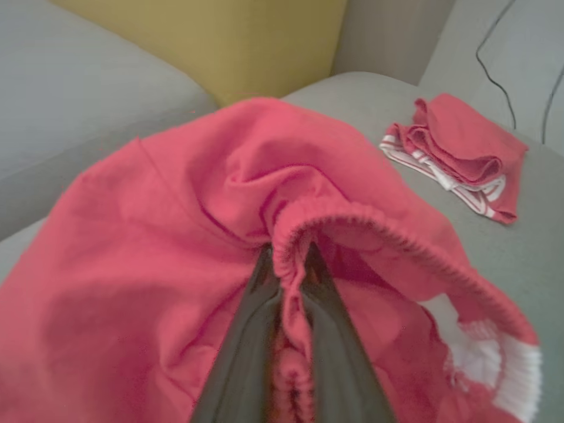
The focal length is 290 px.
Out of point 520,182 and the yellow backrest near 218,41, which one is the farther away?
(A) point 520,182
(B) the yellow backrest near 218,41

B

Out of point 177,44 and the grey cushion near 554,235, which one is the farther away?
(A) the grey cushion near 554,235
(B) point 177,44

B

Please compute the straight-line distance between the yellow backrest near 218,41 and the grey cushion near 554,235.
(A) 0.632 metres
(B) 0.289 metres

A

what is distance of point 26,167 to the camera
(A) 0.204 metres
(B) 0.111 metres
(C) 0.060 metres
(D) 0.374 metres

D

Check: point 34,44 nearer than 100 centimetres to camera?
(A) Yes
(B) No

A

